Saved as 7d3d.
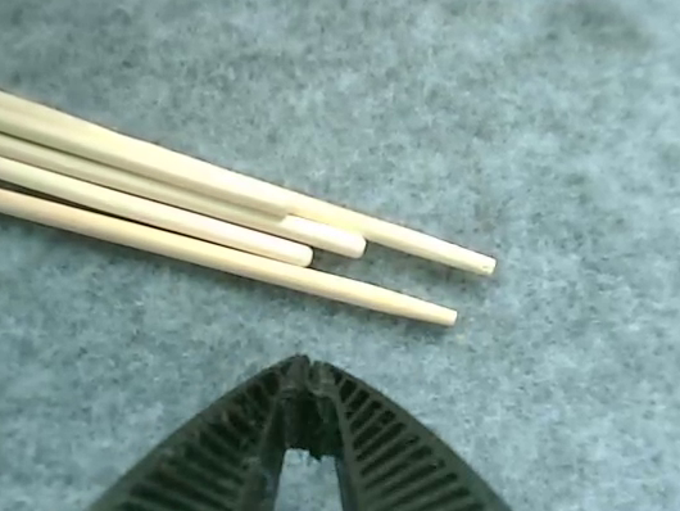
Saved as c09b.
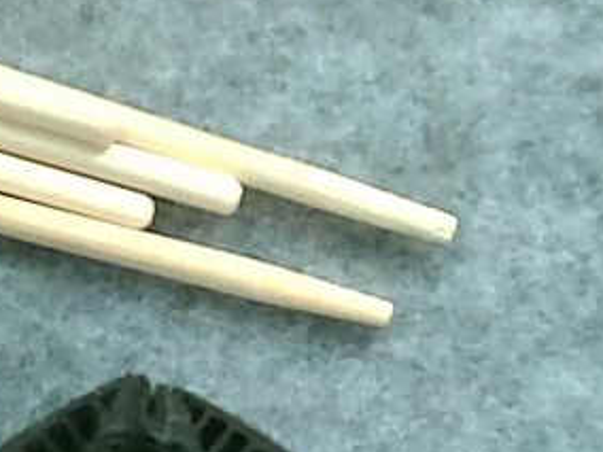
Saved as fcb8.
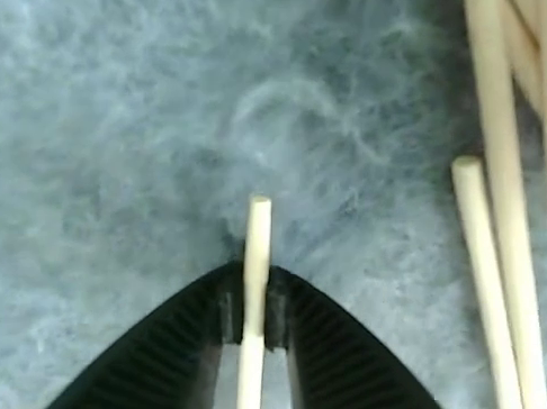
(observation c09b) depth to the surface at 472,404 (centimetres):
14.4
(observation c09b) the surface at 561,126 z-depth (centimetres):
15.2
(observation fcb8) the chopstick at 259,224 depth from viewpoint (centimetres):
11.2
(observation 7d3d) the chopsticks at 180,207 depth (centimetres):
14.4
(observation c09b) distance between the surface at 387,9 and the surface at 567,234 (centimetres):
4.4
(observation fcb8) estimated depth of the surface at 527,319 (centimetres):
11.5
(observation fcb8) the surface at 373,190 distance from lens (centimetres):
10.8
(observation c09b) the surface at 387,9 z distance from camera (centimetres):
15.3
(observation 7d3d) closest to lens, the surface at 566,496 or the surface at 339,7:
surface at 566,496
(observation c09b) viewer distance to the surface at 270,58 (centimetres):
14.9
